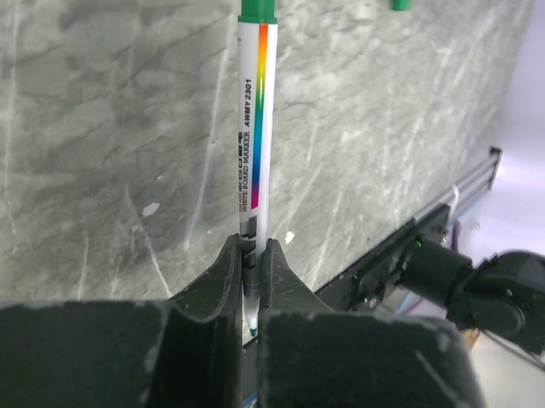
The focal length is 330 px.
Estimate the real-world distance between point (120, 32) and point (122, 47). In centimeters, please. Reply in plain English.

It comes to 0.5 cm.

distance camera point (122, 47)
In centimeters, please. Reply in plain English.

The depth is 12.2 cm.

Which is nearer to us in this shot, point (120, 32) or point (482, 302)? Reply in plain English.

The nearer one is point (120, 32).

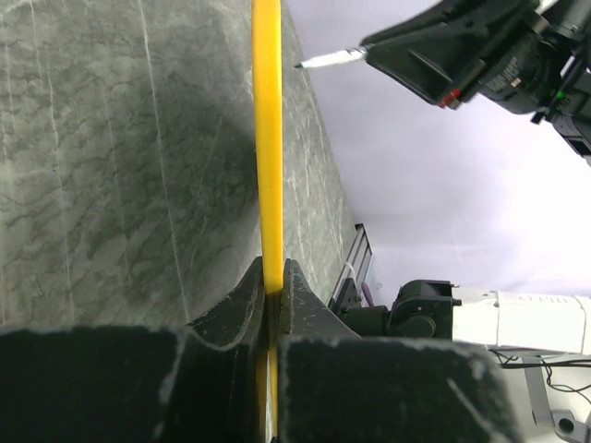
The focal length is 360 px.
Estimate the real-world distance between point (491, 84) and point (288, 161). In centimeters, please. Reply in plain English.

It comes to 23.5 cm.

distance camera point (432, 88)
In centimeters, please. Reply in plain English.

The depth is 31.2 cm.

Which is nearer to us in this shot, point (288, 159) or point (112, 277)? Reply in plain English.

The nearer one is point (112, 277).

